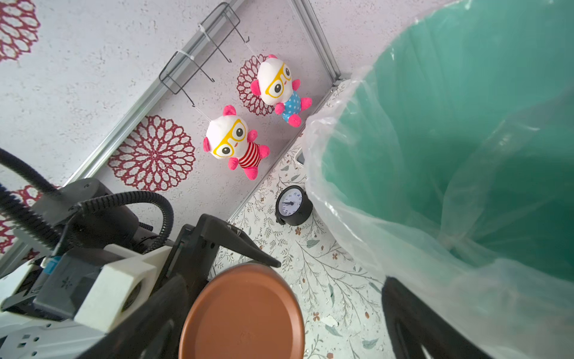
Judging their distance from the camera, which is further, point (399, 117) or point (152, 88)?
point (152, 88)

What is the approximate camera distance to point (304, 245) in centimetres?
45.3

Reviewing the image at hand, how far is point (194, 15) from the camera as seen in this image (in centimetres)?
50.1

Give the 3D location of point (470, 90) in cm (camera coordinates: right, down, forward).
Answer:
(20.3, -8.7, 21.8)

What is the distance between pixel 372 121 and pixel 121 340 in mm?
223

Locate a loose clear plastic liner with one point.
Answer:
(356, 186)

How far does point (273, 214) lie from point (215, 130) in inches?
10.37

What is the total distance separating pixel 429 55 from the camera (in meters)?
0.209

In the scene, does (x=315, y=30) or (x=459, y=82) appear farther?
(x=315, y=30)

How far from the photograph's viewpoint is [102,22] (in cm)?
42.7

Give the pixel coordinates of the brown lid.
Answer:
(243,314)

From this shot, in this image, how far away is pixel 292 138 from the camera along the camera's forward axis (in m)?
0.713

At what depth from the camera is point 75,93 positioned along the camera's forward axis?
0.442 m

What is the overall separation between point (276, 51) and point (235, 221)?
1.706 ft

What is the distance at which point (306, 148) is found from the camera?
0.611 ft

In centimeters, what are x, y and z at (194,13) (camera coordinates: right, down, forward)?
(-22.5, -37.8, 50.0)

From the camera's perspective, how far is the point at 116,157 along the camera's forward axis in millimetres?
523

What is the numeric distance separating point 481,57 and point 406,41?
0.233 feet

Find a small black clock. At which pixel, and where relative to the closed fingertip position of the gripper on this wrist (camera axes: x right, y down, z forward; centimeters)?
(293, 205), offset (2.0, 1.5, 39.1)

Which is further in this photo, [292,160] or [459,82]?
[292,160]
